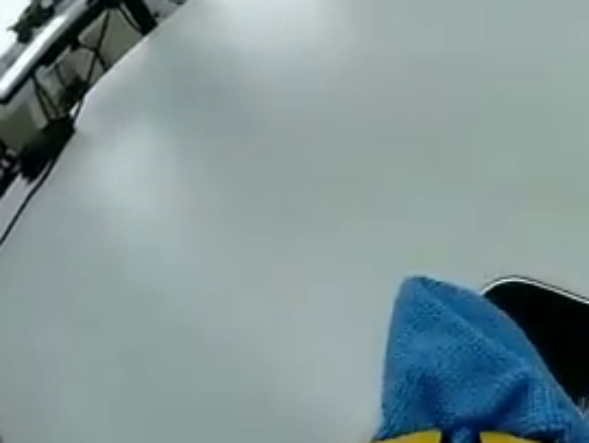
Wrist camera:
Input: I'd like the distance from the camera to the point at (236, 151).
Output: The depth is 291 mm.
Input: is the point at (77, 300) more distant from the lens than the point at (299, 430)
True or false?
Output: true
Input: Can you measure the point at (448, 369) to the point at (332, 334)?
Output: I get 73 mm.
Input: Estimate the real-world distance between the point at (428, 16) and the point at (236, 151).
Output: About 163 mm apart.
